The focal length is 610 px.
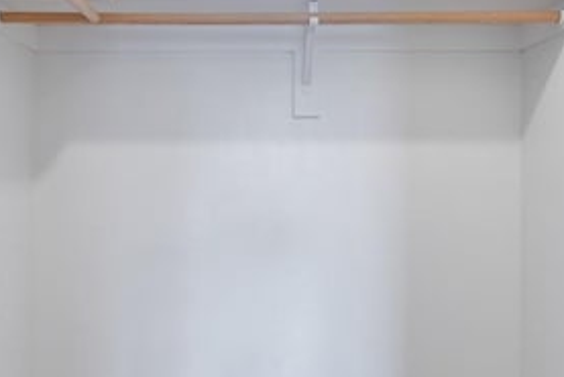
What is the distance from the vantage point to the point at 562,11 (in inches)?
69.8

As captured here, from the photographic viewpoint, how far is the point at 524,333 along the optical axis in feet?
7.11

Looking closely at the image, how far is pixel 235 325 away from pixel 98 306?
0.49 metres

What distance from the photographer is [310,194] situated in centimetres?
219

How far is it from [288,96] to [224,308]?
0.79 m

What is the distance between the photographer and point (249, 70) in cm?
215

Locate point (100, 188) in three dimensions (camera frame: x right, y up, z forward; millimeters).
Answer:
(-651, 2, 2157)

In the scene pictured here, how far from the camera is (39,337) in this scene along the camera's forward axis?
2162 millimetres

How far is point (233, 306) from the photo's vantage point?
2.20m

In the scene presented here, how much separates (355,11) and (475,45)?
0.48 metres

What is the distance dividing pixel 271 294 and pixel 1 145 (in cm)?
104

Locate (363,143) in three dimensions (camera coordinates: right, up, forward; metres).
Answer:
(0.28, 0.16, 2.18)

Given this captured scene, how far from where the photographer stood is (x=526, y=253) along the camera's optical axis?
7.05ft

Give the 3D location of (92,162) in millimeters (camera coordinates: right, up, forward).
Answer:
(-679, 96, 2150)

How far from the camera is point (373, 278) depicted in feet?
7.23

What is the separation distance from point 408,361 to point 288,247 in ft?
1.92

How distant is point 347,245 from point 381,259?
0.13 meters

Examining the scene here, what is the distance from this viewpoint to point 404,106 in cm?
217
